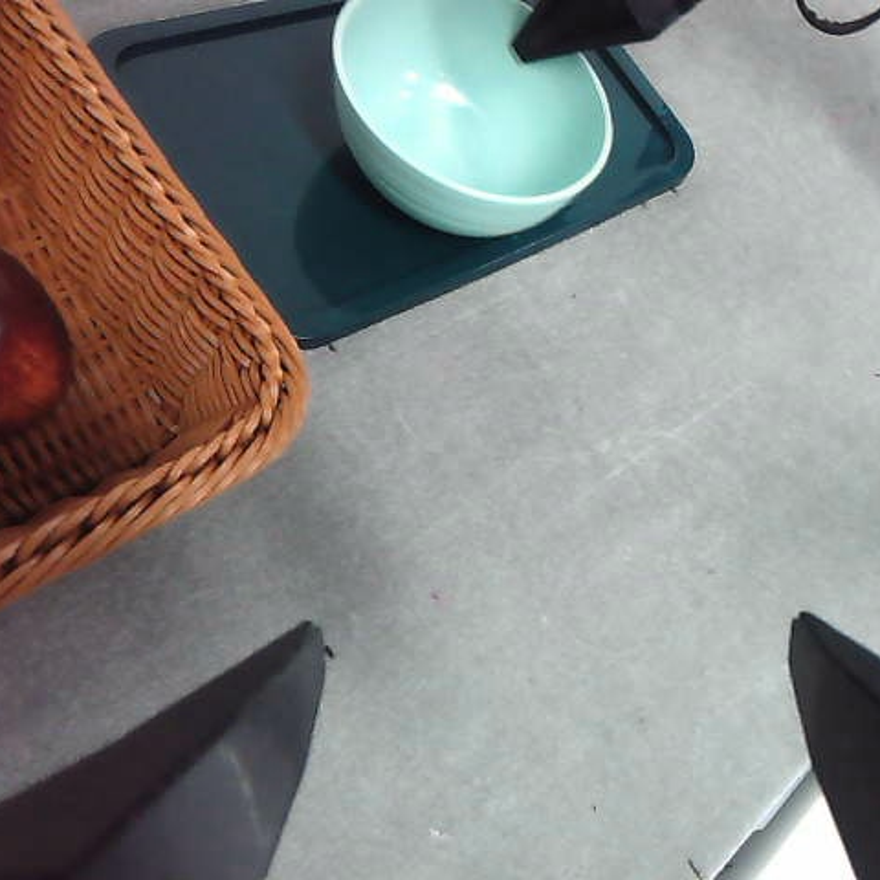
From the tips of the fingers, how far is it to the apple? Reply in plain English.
From the end effector fingertips to the apple it is 20.1 centimeters.
